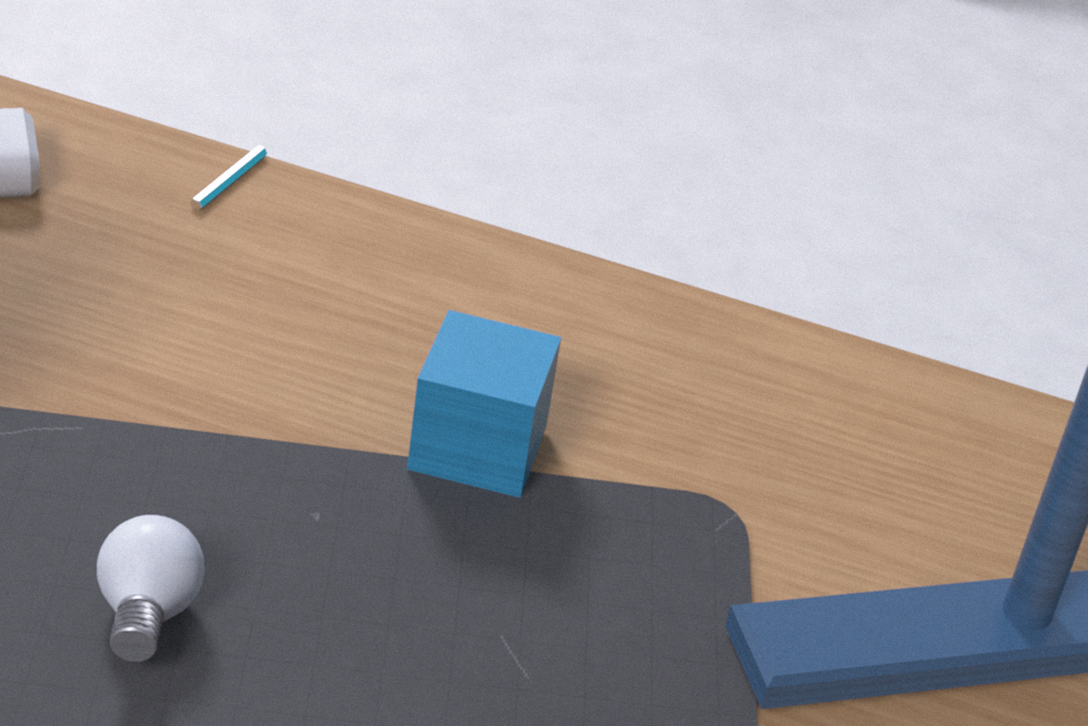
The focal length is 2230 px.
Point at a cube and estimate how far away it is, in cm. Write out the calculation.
Pixel: (483, 403)
Endpoints: (462, 482), (501, 322)
Apparent size = sqrt((501 - 462)**2 + (482 - 322)**2) = 165 px
Actual size ~ 4.7 cm
Distance from the camera = focal length * actual size / apparent size = 2230 * 4.7 / 165 = 63.5 cm
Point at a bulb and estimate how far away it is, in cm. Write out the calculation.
Pixel: (147, 580)
Endpoints: (99, 553), (180, 612)
Apparent size = sqrt((180 - 99)**2 + (612 - 553)**2) = 100 px
Actual size ~ 2.5 cm
Distance from the camera = focal length * actual size / apparent size = 2230 * 2.5 / 100 = 55.8 cm
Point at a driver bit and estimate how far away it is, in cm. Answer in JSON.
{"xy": [228, 178], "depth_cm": 73.2}
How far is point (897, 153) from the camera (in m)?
2.021
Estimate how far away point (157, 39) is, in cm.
201.3
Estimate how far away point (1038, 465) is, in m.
0.674
